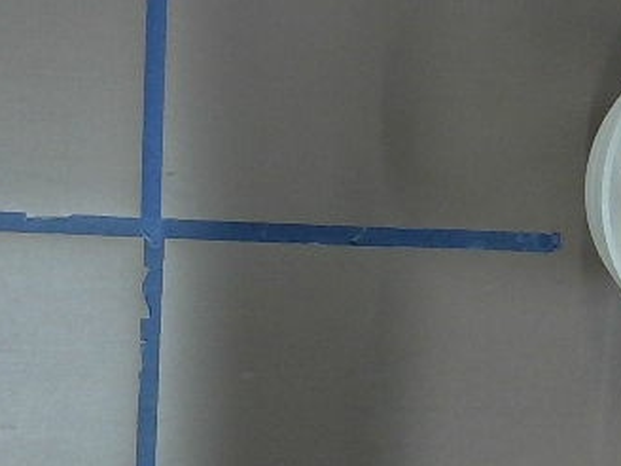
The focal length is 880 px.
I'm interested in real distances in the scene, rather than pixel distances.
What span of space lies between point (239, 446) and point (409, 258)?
131 millimetres

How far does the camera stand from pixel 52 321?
17.24 inches

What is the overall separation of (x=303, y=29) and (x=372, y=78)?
42mm

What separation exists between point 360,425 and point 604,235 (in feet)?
0.521

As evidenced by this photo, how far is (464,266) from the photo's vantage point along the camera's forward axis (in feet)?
1.491

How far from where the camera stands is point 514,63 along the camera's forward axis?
0.444 meters

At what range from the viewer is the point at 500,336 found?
46.1 centimetres

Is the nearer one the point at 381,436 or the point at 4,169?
the point at 4,169

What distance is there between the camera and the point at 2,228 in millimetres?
429

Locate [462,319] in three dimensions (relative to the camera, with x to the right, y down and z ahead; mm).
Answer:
(78, 44, 458)

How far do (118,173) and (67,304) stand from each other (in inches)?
2.80

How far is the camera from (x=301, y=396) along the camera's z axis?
45.5cm

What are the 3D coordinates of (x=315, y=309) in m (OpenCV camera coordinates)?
(0.002, 0.039, 0.450)

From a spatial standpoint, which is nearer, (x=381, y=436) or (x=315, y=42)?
(x=315, y=42)

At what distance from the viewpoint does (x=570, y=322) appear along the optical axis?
1.522ft

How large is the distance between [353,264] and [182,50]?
0.449 ft

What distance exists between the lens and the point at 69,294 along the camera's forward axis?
43.7 cm

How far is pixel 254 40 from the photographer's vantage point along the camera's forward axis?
0.430 meters

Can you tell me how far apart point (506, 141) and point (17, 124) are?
9.60 inches

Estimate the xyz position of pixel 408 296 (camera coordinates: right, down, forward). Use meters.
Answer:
(0.050, 0.032, 0.453)
